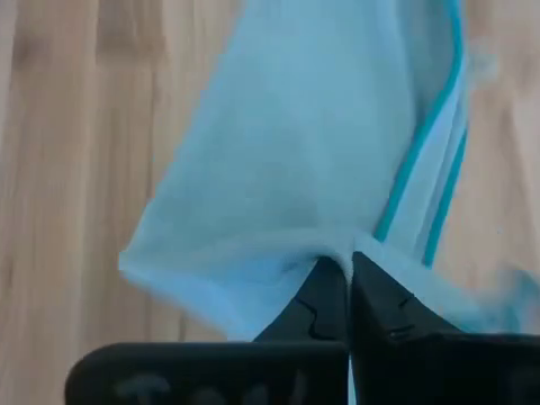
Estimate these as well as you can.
The distance from the camera to the spot at pixel (186,258) minus the distance to the spot at pixel (185,367) comes out to 16.2 centimetres.
Ranking the spot at pixel (388,197) and the spot at pixel (326,366) by depth, the farther comes out as the spot at pixel (388,197).
The camera sees the spot at pixel (279,62) at a depth of 22.5 centimetres.
The distance from the camera to the spot at pixel (78,122) is 21.0 centimetres.
The distance between the lens and the spot at pixel (60,84) is 21.4 centimetres.
The spot at pixel (186,258) and the spot at pixel (326,366) sit about 17.0 centimetres from each other.
